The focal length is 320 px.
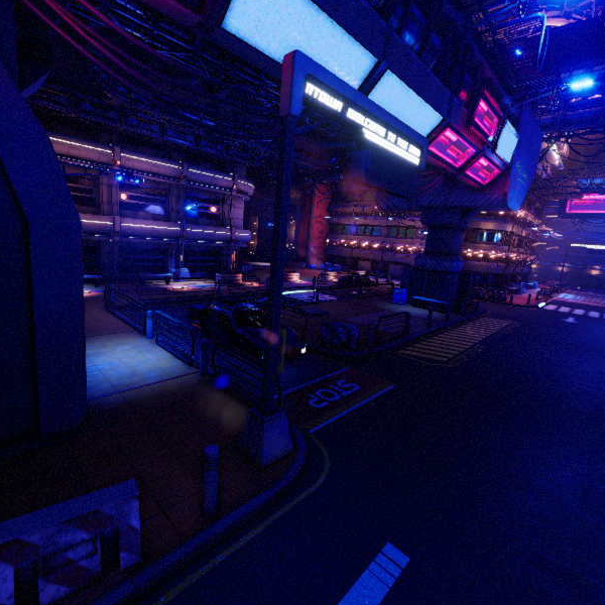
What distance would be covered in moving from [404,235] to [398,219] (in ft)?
7.37

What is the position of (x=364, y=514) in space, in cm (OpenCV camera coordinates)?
(103, 353, 550)

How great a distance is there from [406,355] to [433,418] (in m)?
5.09

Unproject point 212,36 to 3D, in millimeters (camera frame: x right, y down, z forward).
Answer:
(-1944, -5718, 6747)

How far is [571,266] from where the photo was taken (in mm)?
67682

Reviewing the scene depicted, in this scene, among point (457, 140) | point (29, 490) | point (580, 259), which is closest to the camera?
point (29, 490)

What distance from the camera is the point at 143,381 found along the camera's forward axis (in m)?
8.89

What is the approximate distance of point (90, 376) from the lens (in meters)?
8.89

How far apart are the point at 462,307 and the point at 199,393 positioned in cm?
1935

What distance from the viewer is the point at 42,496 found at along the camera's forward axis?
16.3 ft

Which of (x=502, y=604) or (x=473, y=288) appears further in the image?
(x=473, y=288)

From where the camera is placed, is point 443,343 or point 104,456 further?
point 443,343

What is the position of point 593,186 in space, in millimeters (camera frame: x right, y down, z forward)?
(41282, -16626, 46241)

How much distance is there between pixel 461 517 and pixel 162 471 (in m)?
5.21

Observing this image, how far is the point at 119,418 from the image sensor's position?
23.3 ft

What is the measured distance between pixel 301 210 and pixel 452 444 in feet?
143

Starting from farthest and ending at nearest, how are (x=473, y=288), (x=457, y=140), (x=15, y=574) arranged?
(x=473, y=288) → (x=457, y=140) → (x=15, y=574)

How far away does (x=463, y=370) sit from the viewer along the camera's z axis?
41.2 feet

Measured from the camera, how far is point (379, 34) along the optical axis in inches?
341

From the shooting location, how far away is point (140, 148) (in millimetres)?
23256

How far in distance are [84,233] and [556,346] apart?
29.3 m

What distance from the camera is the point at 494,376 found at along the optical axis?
12244 mm
